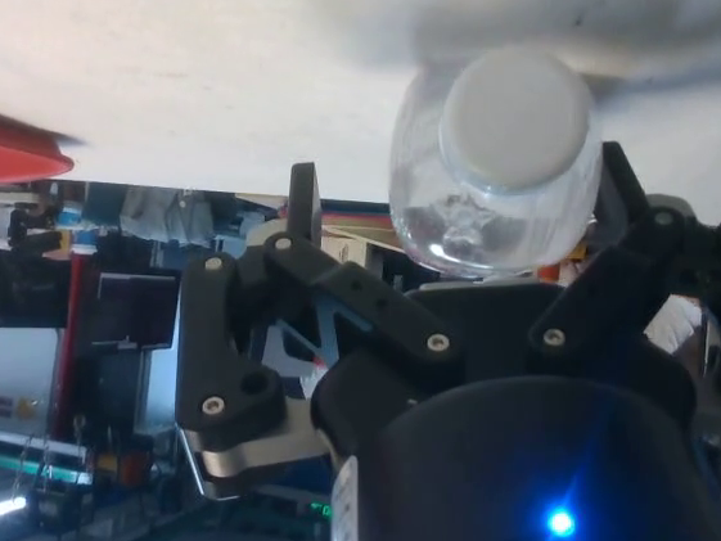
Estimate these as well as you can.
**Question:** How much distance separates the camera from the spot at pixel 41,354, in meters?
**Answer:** Somewhere near 4.801m.

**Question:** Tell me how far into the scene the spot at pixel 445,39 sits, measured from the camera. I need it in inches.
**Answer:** Estimated at 8.7in.

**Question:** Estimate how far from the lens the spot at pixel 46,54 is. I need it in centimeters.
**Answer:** 29.1cm or so.

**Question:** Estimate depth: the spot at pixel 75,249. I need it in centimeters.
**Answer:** 268.9cm from the camera.

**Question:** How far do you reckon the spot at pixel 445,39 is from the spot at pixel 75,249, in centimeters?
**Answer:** Around 266.1cm, point to point.

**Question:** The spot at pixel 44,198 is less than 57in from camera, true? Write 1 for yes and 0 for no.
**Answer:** 0

